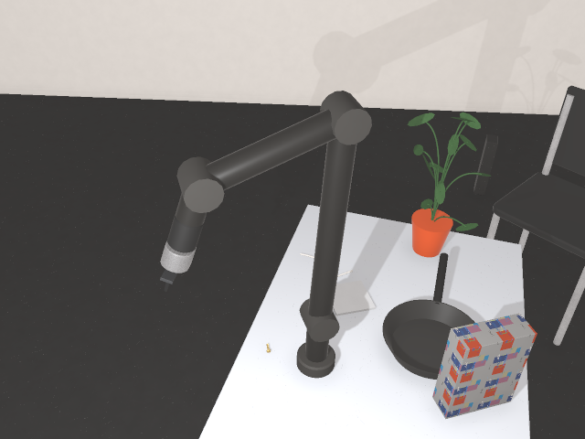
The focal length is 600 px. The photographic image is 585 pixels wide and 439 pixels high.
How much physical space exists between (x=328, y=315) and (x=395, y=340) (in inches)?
10.60

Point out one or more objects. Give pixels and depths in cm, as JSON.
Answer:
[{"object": "tile", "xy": [352, 298], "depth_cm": 157.4}, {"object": "box", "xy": [483, 364], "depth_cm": 121.0}, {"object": "pan", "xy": [423, 329], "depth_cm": 149.7}]

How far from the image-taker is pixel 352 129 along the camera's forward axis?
3.313 ft

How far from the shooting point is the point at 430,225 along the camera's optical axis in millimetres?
1683

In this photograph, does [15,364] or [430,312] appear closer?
[430,312]

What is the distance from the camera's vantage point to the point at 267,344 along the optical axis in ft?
4.71

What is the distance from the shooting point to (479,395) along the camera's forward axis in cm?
127.7

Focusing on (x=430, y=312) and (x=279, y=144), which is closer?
(x=279, y=144)

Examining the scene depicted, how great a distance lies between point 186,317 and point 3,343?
69.3cm

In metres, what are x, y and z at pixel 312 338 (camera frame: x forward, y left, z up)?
(1.290, -0.042, -0.255)

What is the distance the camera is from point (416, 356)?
142.6 cm

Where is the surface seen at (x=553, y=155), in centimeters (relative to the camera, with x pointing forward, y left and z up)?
(249.4, -108.2, 26.7)

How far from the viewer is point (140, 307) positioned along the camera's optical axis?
8.130ft

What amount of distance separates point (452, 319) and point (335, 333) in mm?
369

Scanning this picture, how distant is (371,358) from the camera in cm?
142.0

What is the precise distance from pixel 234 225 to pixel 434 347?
1652 mm

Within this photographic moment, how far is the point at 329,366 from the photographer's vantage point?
1.36 metres
